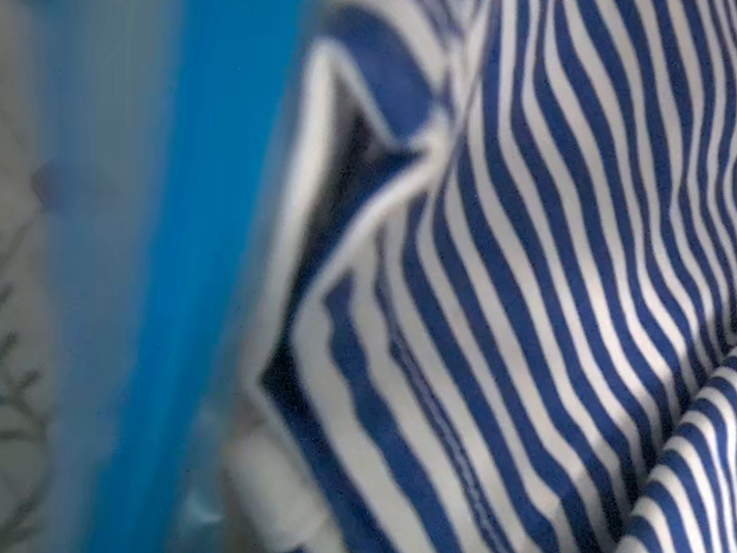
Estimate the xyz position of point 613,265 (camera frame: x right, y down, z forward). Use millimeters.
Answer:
(46, -2, 119)

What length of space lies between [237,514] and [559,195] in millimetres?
71

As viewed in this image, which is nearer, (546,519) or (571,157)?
(546,519)

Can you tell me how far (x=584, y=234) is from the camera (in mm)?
118

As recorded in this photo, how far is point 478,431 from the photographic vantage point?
0.320 feet

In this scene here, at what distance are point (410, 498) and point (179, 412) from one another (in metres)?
0.03

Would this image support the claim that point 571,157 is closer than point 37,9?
No

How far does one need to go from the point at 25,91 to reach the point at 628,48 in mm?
104

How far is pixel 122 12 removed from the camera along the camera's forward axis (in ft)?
0.32

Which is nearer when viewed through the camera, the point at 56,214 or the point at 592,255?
the point at 56,214

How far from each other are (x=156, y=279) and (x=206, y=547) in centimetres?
3.3

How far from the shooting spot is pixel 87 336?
0.09 m

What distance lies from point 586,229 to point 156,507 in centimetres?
7.9

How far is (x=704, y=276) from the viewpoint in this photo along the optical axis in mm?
129

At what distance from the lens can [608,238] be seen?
120 mm

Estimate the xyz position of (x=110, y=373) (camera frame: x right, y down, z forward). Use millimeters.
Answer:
(-28, 11, 91)

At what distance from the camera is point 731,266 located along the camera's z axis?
0.439 feet

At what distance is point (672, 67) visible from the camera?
14.1cm

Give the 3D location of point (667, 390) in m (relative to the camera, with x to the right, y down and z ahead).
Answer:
(0.056, 0.020, 0.115)

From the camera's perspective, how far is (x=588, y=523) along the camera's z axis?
9.9 centimetres

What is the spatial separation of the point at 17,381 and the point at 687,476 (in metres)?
0.09
